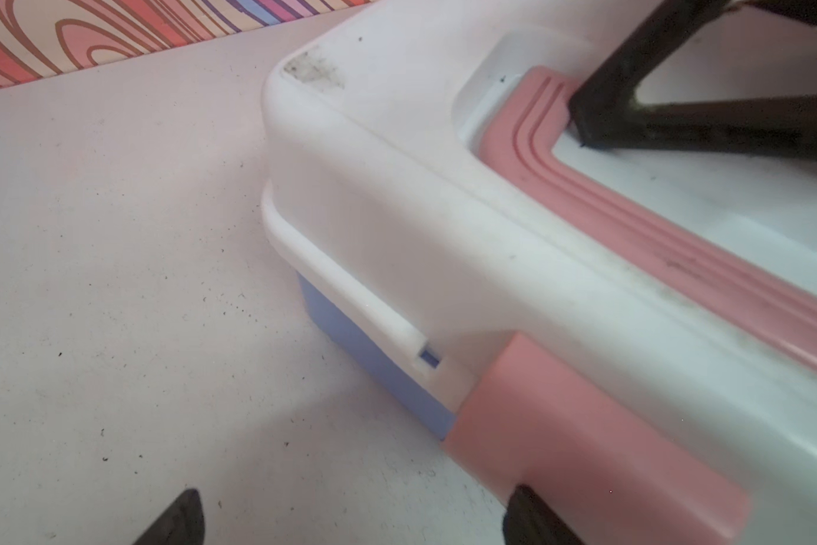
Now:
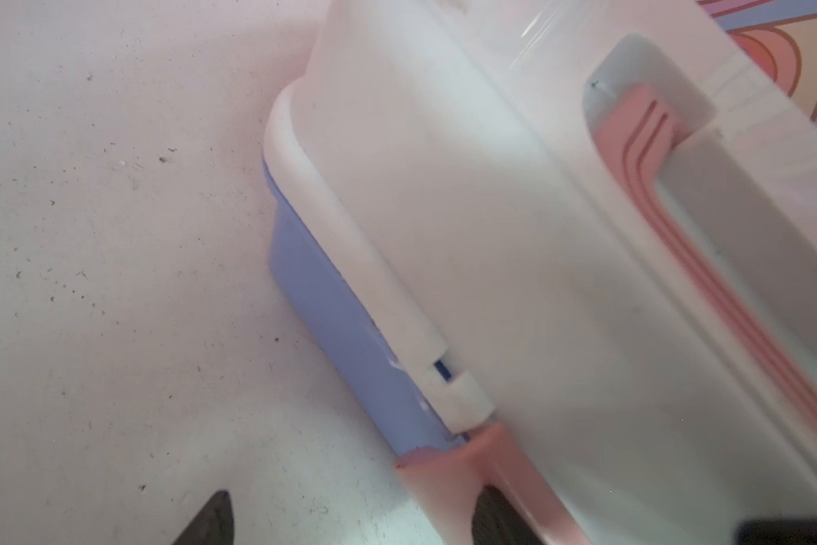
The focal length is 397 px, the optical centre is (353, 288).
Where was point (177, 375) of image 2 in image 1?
[307, 362]
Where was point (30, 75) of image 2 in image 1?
[207, 172]
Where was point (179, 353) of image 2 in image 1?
[308, 347]
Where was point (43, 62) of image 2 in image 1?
[214, 162]
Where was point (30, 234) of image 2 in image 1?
[210, 272]
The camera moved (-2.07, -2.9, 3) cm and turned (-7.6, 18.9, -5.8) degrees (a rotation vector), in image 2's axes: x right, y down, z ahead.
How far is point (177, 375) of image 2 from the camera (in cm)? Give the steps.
Match in image 1: (307, 362)
Lens distortion: small
With the camera's turn undone = (307, 362) rotated by (7.6, -18.9, 5.8) degrees = (160, 300)
Shift in y = 300 - 375 = -75 px
Pixels from centre = 300 - 288 = 12 px
Depth = (focal length × move down - pixels from centre × move ahead) / shift = (397 × (-2.9) - 12 × 3) / (-75) = (-1151.3 - 36) / (-75) = -1187.3 / (-75) = 15.8 cm
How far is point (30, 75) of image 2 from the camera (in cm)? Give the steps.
Match in image 1: (207, 172)
Lens distortion: small, but non-square pixels can throw off triangulation
Depth ≈ 18.9 cm
